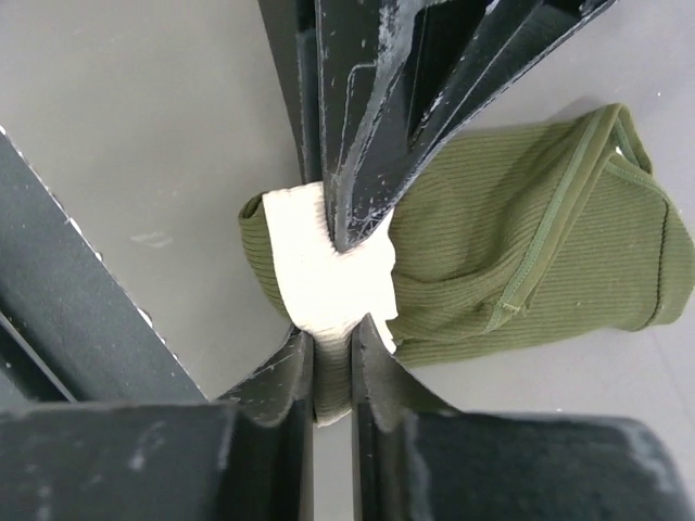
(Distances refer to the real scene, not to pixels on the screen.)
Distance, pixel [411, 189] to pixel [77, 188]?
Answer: 4.5in
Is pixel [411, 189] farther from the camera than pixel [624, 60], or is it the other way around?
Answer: Pixel [624, 60]
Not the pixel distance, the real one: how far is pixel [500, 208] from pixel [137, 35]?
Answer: 5.7in
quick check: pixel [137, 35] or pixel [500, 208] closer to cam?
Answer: Pixel [137, 35]
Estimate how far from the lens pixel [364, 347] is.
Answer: 4.3in
